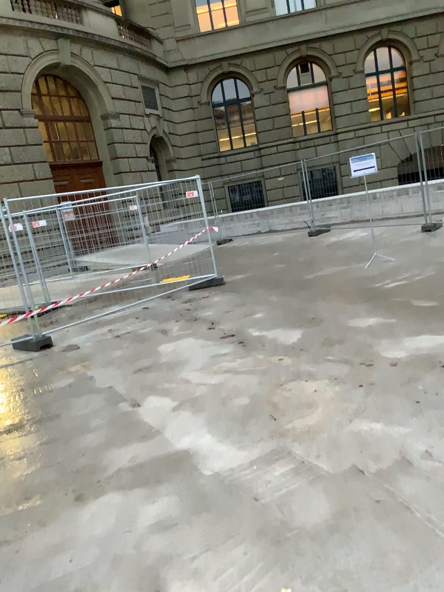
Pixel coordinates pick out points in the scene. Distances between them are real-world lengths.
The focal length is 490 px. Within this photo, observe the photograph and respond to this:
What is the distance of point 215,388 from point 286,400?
0.69 metres

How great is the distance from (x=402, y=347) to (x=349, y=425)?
1372mm

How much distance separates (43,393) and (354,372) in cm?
278

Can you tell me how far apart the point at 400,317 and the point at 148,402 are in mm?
2689

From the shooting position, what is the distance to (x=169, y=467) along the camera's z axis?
284 centimetres

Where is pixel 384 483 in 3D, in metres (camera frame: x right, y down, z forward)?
(0.77, 0.92, 2.33)

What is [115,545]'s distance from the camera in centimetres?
222

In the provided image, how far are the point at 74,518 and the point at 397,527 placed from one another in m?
1.57

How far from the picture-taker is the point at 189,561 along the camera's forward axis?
2.04 meters

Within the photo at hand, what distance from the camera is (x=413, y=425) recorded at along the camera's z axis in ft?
9.17

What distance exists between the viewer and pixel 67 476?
2.95m

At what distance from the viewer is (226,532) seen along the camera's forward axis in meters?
2.19

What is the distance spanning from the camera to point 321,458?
2.66 m

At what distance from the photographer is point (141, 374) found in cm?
458

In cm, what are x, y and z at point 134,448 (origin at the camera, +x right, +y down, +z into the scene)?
(-56, 102, 315)

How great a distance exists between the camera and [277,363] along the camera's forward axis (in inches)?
169

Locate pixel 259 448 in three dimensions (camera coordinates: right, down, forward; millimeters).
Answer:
(223, 932, 2875)
